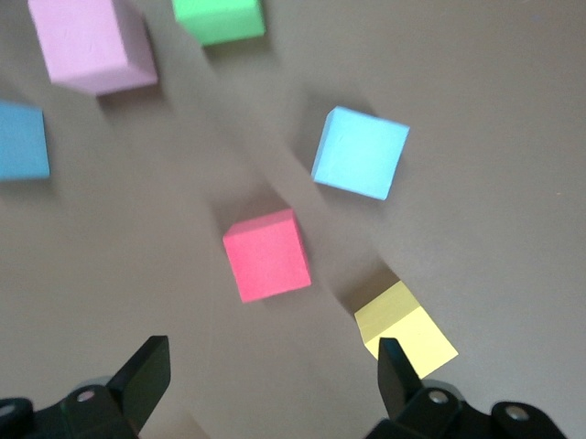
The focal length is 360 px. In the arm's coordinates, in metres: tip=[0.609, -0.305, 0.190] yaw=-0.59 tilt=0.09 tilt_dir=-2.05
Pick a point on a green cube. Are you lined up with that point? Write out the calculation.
Green cube: at (216, 22)
Going straight down, the gripper lands at: (281, 268)
Error right in the picture: about -0.046 m
Error up in the picture: about 0.197 m
Picture right, in the arm's axes = (cos(yaw), sin(yaw)) = (cos(-0.59), sin(-0.59)) = (0.831, -0.556)
Picture up, in the arm's axes = (-sin(yaw), cos(yaw)) = (0.556, 0.831)
Move = error right * picture right + error up * picture up = -0.046 * (0.831, -0.556) + 0.197 * (0.556, 0.831) = (0.071, 0.189) m
Goal = tip + move = (0.609, -0.305) + (0.071, 0.189) = (0.680, -0.116) m
Length of the move = sqrt(0.071^2 + 0.189^2) = 0.202 m
Lined up (within 0.02 m)? 0.202 >= 0.02, so no
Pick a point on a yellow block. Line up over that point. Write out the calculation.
Yellow block: at (394, 315)
Going straight down, the gripper lands at: (281, 268)
Error right in the picture: about 0.099 m
Error up in the picture: about -0.051 m
Picture right, in the arm's axes = (cos(yaw), sin(yaw)) = (cos(-0.59), sin(-0.59)) = (0.831, -0.556)
Picture up, in the arm's axes = (-sin(yaw), cos(yaw)) = (0.556, 0.831)
Move = error right * picture right + error up * picture up = 0.099 * (0.831, -0.556) + (-0.051) * (0.556, 0.831) = (0.054, -0.097) m
Goal = tip + move = (0.609, -0.305) + (0.054, -0.097) = (0.663, -0.402) m
Length of the move = sqrt(0.054^2 + (-0.097)^2) = 0.111 m
Already lined up (within 0.02 m)? 0.111 >= 0.02, so no
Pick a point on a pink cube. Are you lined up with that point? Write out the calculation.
Pink cube: at (94, 40)
Going straight down, the gripper lands at: (281, 268)
Error right in the picture: about -0.137 m
Error up in the picture: about 0.181 m
Picture right, in the arm's axes = (cos(yaw), sin(yaw)) = (cos(-0.59), sin(-0.59)) = (0.831, -0.556)
Picture up, in the arm's axes = (-sin(yaw), cos(yaw)) = (0.556, 0.831)
Move = error right * picture right + error up * picture up = -0.137 * (0.831, -0.556) + 0.181 * (0.556, 0.831) = (-0.013, 0.227) m
Goal = tip + move = (0.609, -0.305) + (-0.013, 0.227) = (0.596, -0.078) m
Length of the move = sqrt((-0.013)^2 + 0.227^2) = 0.227 m
Lined up (within 0.02 m)? 0.227 >= 0.02, so no
